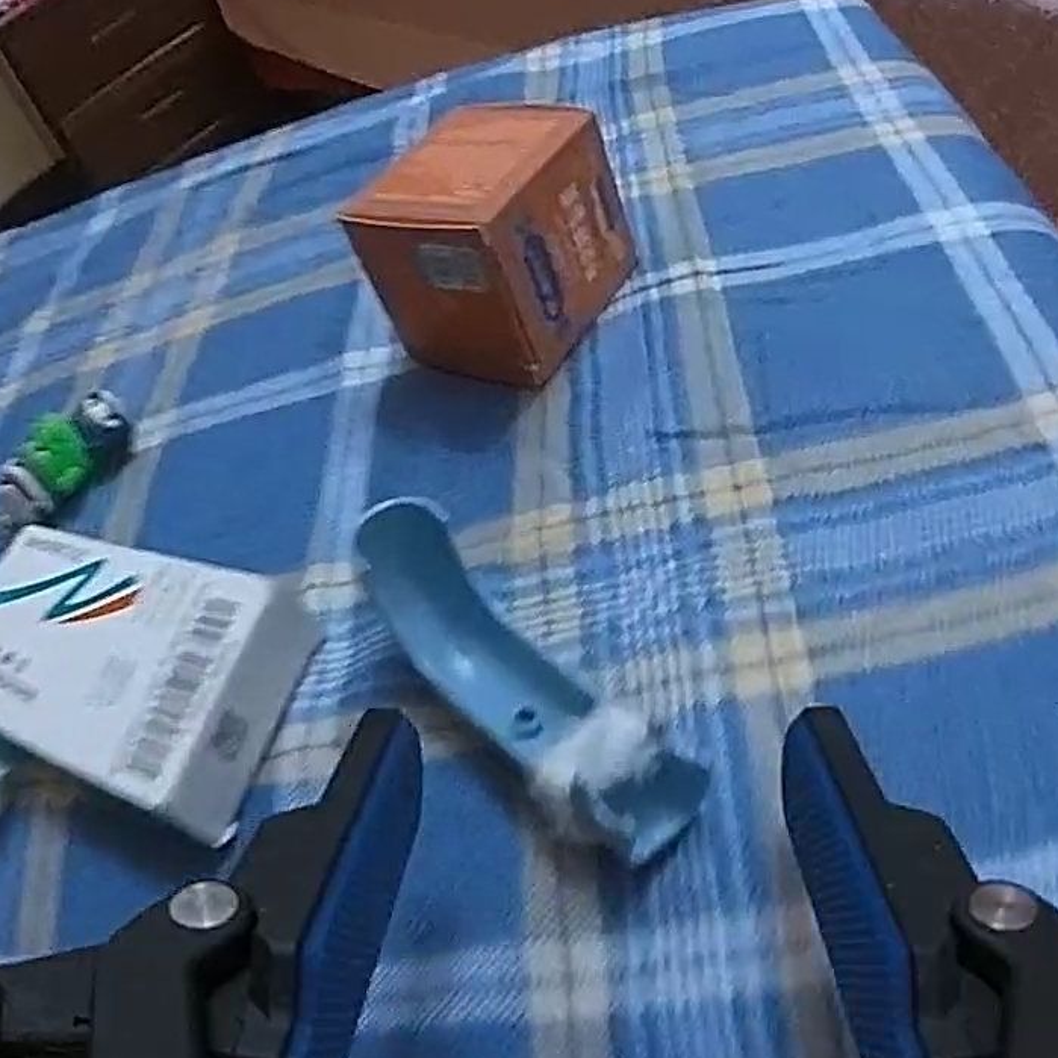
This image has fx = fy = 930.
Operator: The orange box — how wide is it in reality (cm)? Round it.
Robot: 6 cm
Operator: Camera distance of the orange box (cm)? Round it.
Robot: 18 cm
